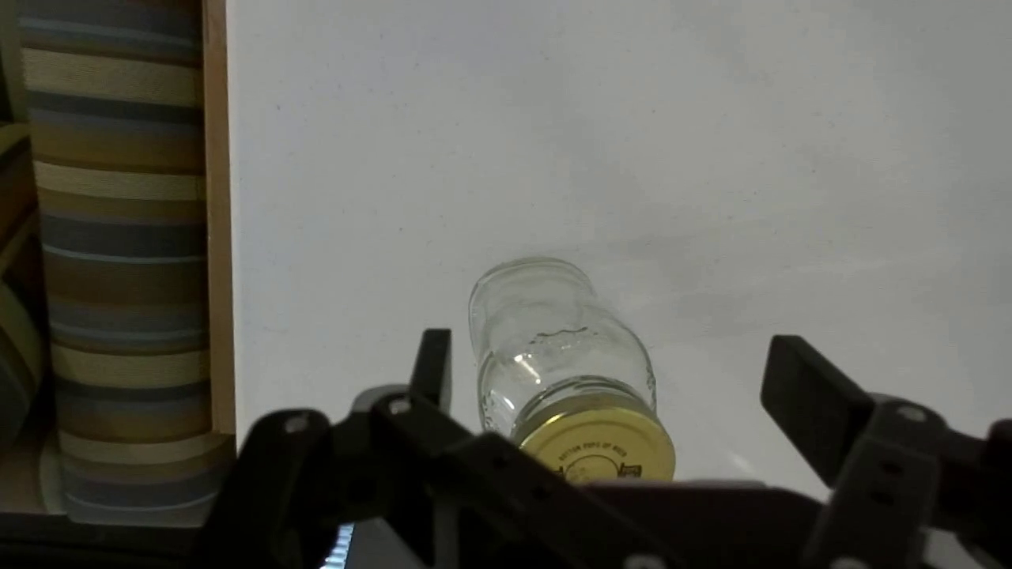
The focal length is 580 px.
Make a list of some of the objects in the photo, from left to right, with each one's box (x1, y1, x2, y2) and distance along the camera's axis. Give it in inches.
1. striped cushion: [19, 0, 234, 526]; 14.5 in
2. glass jar: [470, 258, 674, 482]; 9.2 in

